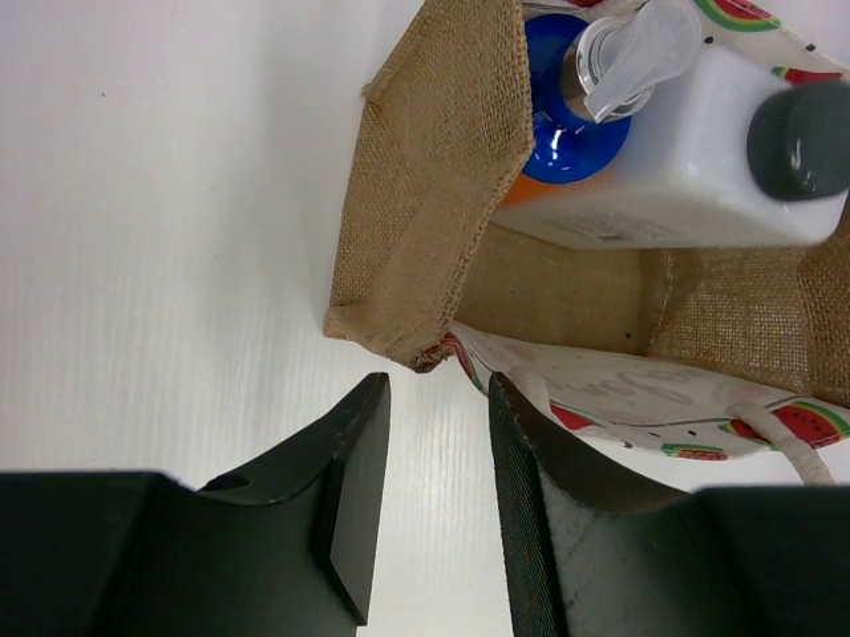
the white bottle left/right of gripper: Right.
gripper lateral delta to the canvas bag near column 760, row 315: 15.9 centimeters to the right.
camera-to-canvas bag distance: 25.1 centimeters.
